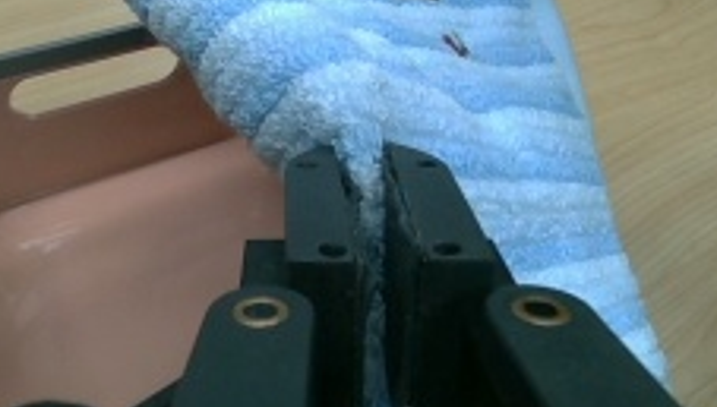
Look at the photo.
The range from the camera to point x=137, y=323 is 31 cm.
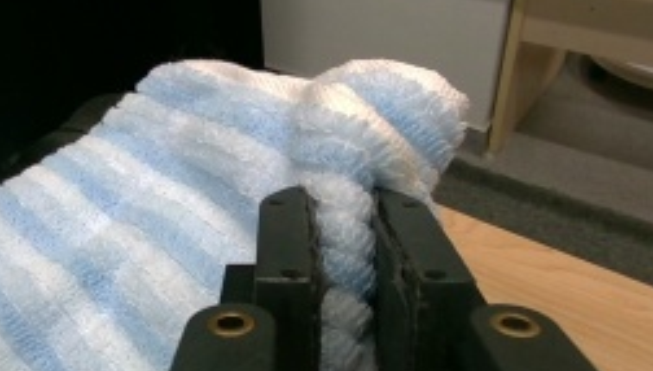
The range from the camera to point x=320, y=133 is 12 cm.
